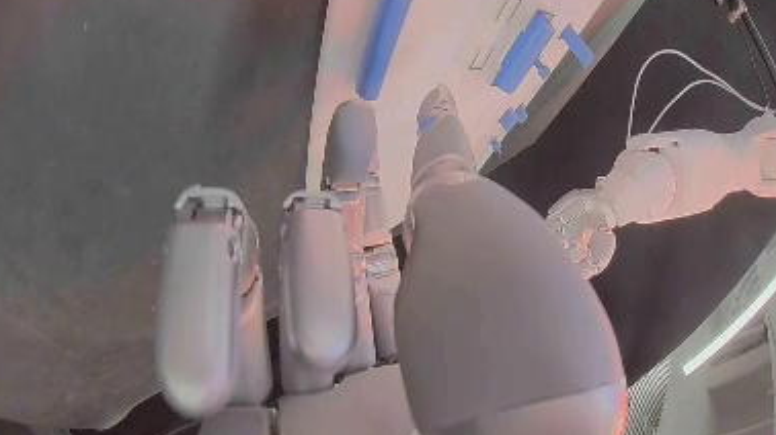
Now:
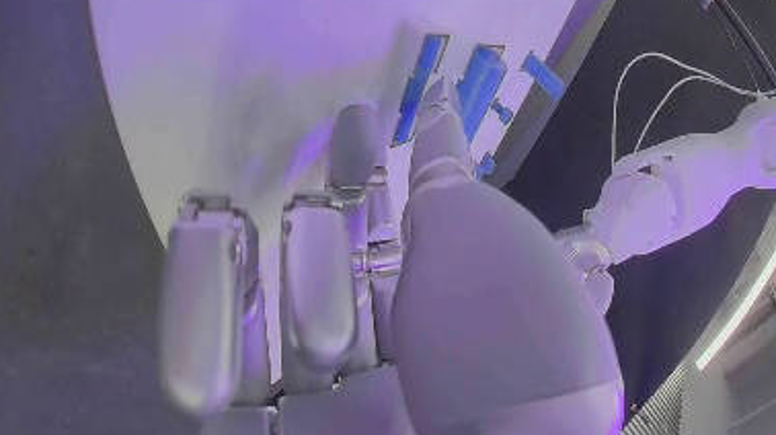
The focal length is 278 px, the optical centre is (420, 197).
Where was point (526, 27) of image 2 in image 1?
[568, 3]
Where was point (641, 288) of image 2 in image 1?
[639, 274]
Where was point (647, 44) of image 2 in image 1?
[672, 42]
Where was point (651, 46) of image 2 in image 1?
[675, 44]
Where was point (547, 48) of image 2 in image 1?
[582, 24]
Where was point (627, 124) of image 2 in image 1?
[644, 108]
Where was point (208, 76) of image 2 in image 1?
out of view
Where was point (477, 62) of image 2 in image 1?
[534, 23]
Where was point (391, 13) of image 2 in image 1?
out of view
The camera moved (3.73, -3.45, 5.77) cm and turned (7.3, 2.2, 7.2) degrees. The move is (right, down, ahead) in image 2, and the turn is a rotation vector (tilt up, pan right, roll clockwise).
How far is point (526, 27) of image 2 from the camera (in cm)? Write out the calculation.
In image 1: (568, 3)
Lens distortion: too large to triangulate
Estimated depth ≈ 22.1 cm
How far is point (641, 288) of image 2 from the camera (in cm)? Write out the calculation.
In image 1: (639, 274)
Lens distortion: too large to triangulate
Estimated depth ≈ 73.9 cm
